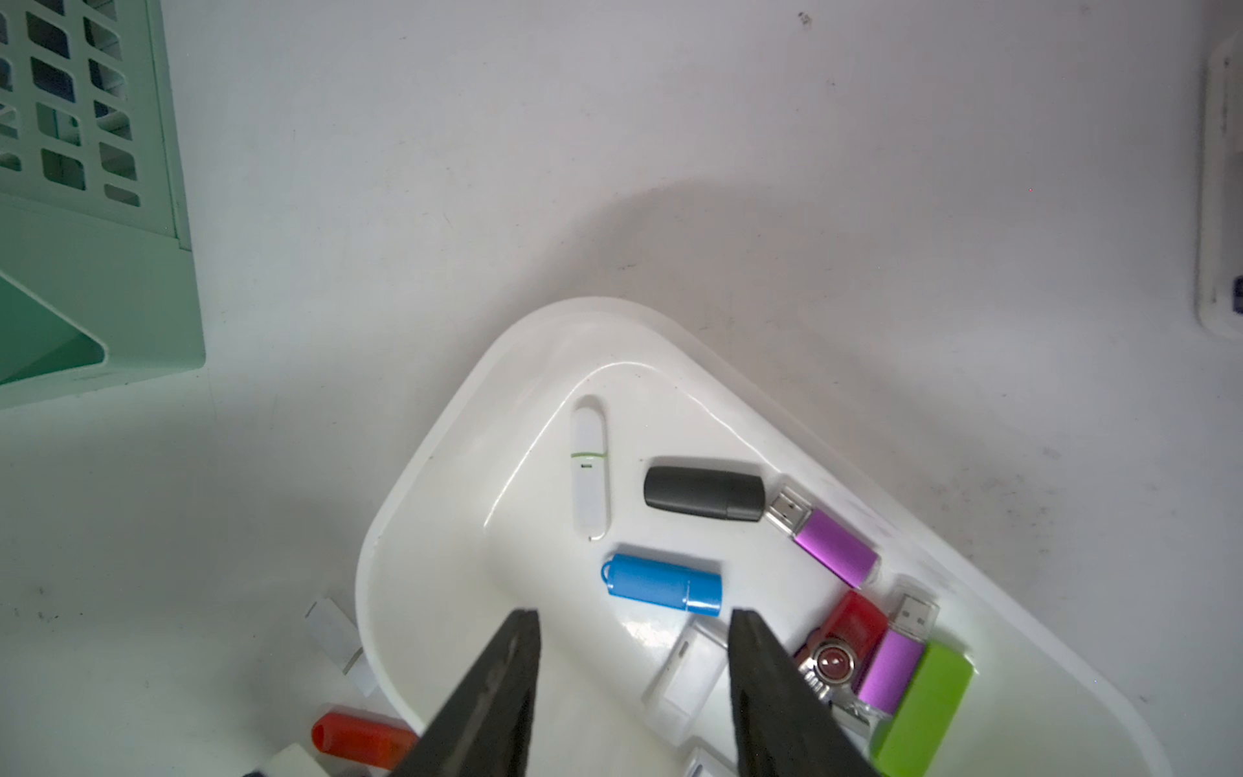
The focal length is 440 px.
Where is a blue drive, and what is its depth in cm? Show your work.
Position in the image: (662, 584)
Endpoints: (601, 570), (721, 596)
Apparent span = √((721 − 601)² + (596 − 570)²) = 123 px
Real span ≈ 5.4 cm
Distance = focal length × real span ÷ apparent span = 440 × 5.4 ÷ 123 = 19.3 cm
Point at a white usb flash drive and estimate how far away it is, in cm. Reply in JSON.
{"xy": [589, 478], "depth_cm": 20.7}
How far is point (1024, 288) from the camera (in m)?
0.18
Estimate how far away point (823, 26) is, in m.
0.19
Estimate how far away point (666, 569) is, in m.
0.20
